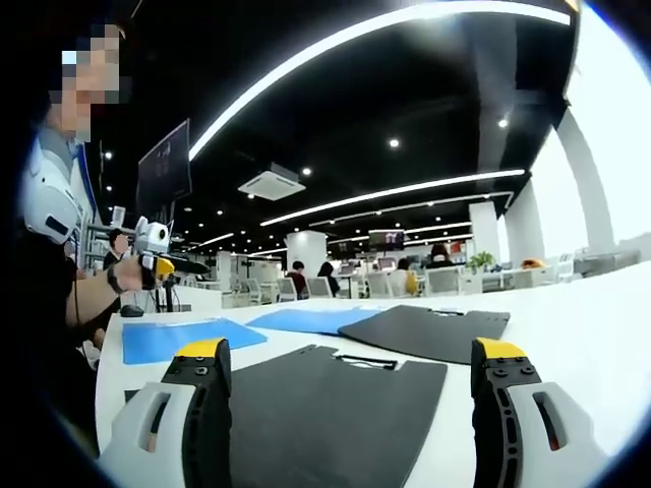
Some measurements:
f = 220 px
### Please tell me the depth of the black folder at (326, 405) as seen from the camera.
around 17.3 cm

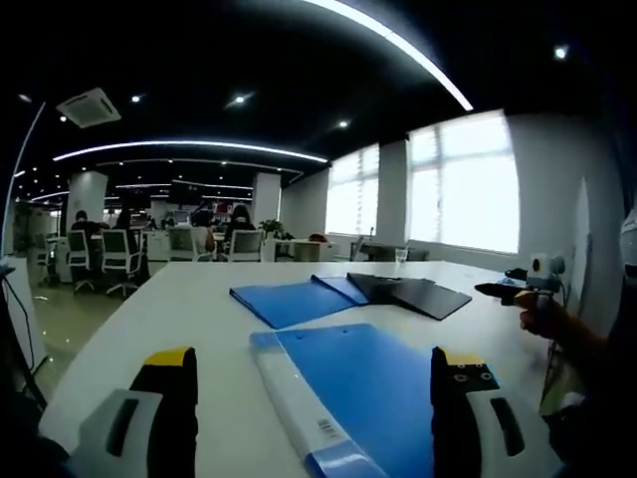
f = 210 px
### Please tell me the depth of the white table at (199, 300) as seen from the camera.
around 48.1 cm

